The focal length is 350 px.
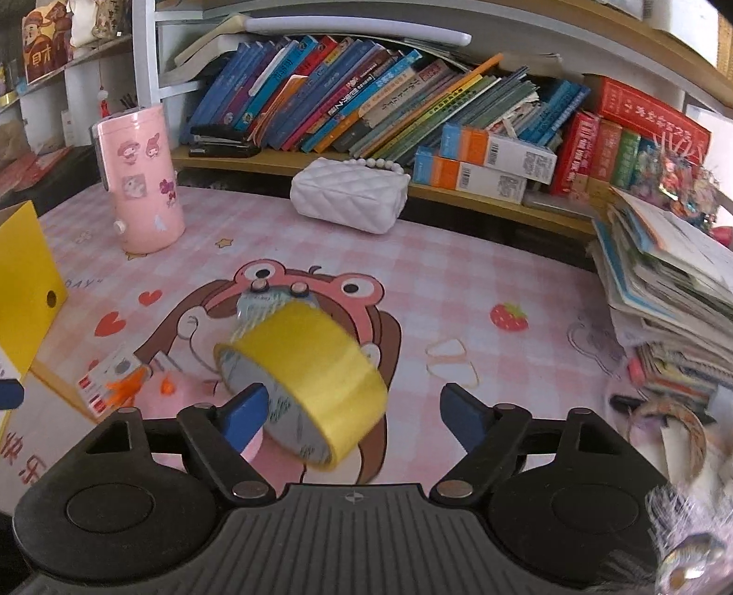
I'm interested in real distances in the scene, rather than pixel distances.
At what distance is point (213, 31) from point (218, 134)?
0.602 ft

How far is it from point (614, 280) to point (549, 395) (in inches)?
4.74

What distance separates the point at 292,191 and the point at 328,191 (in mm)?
49

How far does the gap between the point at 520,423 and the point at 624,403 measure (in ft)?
0.723

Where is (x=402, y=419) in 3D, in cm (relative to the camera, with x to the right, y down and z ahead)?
(2.3, 7.8, 21.1)

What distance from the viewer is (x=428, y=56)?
1.258 feet

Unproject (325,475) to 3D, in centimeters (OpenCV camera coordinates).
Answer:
(-2.2, 10.1, 17.7)

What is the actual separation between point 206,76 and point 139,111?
11.72 inches

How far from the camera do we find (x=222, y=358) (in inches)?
6.72

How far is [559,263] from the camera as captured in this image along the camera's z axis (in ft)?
1.249

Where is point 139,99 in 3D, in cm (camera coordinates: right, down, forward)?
(-36.8, -33.3, 41.3)

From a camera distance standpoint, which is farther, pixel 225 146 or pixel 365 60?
pixel 225 146

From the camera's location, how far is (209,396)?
207 mm

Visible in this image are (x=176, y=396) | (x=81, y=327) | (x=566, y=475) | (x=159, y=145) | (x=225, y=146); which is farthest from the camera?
(x=225, y=146)

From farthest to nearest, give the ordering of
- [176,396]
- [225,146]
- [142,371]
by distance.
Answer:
[225,146], [142,371], [176,396]

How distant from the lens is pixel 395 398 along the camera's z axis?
0.733 ft

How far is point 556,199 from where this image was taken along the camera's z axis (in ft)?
1.339

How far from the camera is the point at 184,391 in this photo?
15.5cm

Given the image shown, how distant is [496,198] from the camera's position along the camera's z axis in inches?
16.06

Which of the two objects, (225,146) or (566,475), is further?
(225,146)

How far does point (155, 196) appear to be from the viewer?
30.9 centimetres

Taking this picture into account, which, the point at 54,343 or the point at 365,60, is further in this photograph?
the point at 365,60

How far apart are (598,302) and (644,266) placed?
0.423ft
